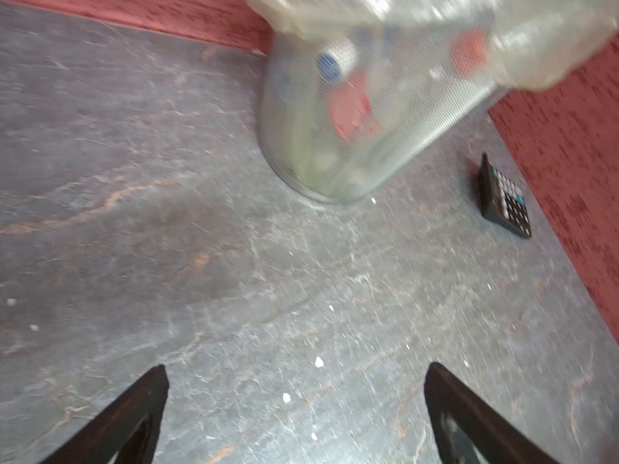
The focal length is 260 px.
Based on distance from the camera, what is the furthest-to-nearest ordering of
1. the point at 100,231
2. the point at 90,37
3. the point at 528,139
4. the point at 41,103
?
the point at 528,139 > the point at 90,37 > the point at 41,103 > the point at 100,231

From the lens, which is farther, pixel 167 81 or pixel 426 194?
pixel 426 194

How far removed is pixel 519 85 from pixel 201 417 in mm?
373

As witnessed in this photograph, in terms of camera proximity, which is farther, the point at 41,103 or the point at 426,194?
the point at 426,194

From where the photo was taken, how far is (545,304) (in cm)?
48.1

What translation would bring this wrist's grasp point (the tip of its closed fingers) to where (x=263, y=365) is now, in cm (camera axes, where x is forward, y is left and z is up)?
(17.5, 4.3, -7.9)

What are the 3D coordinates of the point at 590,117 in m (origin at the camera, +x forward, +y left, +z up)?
(0.575, -0.585, 0.223)

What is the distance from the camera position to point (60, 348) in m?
0.212

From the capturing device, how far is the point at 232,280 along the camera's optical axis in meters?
0.289

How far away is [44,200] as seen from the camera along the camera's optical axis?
248 mm

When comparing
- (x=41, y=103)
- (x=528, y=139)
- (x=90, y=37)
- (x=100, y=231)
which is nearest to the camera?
(x=100, y=231)

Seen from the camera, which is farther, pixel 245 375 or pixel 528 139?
pixel 528 139

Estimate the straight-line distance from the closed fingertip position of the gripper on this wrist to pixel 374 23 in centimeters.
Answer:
17.9

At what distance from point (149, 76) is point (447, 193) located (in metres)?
0.520

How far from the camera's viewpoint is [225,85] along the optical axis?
397mm

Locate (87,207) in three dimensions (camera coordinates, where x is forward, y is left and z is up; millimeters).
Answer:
(261, 233, 24)

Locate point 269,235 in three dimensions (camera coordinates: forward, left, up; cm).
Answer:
(32.8, 5.2, -0.4)

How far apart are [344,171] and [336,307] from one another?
0.156 meters

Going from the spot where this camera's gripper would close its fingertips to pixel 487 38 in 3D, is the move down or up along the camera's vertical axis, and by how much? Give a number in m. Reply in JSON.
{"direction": "up", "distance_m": 0.161}

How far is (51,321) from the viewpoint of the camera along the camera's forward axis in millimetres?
217

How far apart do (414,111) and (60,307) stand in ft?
1.165

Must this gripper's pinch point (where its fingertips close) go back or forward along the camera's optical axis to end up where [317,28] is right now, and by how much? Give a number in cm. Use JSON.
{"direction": "forward", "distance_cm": 7.0}

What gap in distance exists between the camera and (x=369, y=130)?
0.861ft

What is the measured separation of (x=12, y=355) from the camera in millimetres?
200

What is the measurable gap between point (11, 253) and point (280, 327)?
261 mm

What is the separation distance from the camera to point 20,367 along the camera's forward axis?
19.9 cm

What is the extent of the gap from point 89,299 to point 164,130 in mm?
206
